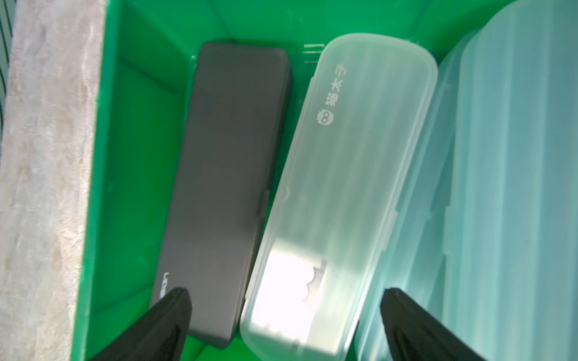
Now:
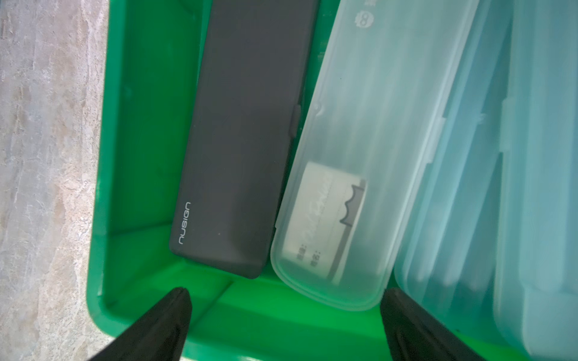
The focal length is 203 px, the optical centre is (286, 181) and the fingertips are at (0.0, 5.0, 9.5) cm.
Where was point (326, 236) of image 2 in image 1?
[289, 313]
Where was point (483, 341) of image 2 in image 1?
out of view
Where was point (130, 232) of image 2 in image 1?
[110, 308]
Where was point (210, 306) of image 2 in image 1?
out of view
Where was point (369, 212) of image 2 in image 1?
[329, 292]
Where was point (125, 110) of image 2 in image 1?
[108, 200]
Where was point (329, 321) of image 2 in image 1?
out of view
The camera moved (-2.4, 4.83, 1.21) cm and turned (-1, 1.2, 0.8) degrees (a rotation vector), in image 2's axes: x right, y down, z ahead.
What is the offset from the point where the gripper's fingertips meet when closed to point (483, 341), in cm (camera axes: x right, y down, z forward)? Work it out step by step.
Match in image 1: out of view, so can't triangulate
Depth ≈ 10.7 cm
Right of the camera ≈ 10.5 cm
Down from the camera ≈ 8.0 cm
Offset = (right, down, depth) − fingertips = (10.5, 8.0, 10.7) − (0.0, 5.0, 9.5) = (10.5, 3.0, 1.2) cm
Between the fingers? no
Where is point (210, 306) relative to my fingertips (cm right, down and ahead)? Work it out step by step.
Match in image 1: out of view, so can't triangulate
Depth ≈ 11.9 cm
Right of the camera ≈ -4.4 cm
Down from the camera ≈ 6.8 cm
Offset = (right, down, depth) − fingertips = (-4.4, 6.8, 11.9) − (0.0, 5.0, 9.5) = (-4.4, 1.8, 2.4) cm
Between the fingers? no
